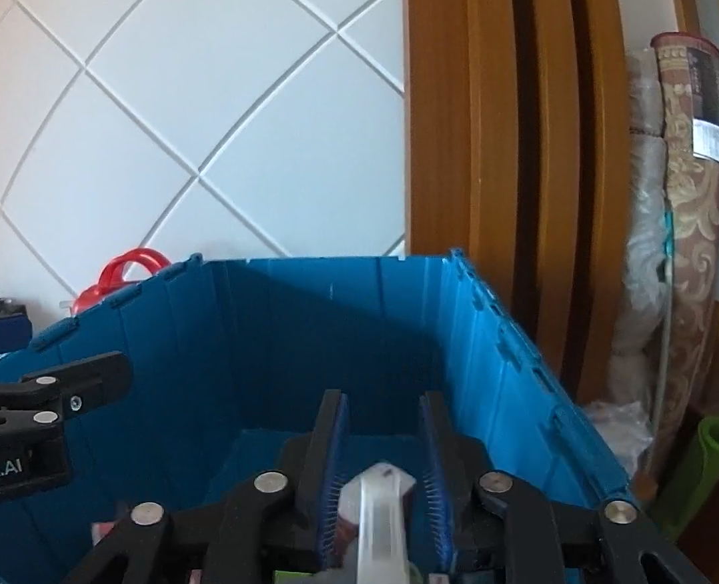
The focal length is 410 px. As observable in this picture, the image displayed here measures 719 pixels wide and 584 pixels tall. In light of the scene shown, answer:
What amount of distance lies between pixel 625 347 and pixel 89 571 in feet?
3.42

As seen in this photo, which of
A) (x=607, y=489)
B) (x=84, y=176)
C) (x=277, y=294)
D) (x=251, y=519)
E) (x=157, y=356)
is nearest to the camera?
(x=251, y=519)

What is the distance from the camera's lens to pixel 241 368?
0.64 meters

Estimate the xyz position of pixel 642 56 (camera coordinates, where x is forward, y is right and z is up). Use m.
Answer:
(0.701, 0.678, 0.581)

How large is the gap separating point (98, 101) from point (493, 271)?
93.4 centimetres

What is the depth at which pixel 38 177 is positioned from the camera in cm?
74.2

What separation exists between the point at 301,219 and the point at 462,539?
0.81 metres

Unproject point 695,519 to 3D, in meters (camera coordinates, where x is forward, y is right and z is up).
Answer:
(0.758, 0.972, -0.672)

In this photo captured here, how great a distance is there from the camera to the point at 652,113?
72.5 cm

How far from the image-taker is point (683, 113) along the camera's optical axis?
0.68 m

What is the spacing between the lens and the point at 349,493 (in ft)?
1.21

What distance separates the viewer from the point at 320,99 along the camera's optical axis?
78.0 centimetres

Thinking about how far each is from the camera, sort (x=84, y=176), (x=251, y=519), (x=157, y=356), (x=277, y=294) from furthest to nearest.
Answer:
(x=84, y=176) > (x=277, y=294) > (x=157, y=356) > (x=251, y=519)

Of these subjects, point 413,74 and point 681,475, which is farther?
point 681,475

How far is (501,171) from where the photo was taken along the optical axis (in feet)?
2.29

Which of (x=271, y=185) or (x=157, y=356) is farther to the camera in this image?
(x=271, y=185)

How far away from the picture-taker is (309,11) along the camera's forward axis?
722 mm

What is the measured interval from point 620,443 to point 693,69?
894mm

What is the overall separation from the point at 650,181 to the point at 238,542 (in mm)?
1018

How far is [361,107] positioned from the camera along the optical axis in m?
0.79

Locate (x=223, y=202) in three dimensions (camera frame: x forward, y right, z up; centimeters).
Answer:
(81.7, -28.7, 18.7)
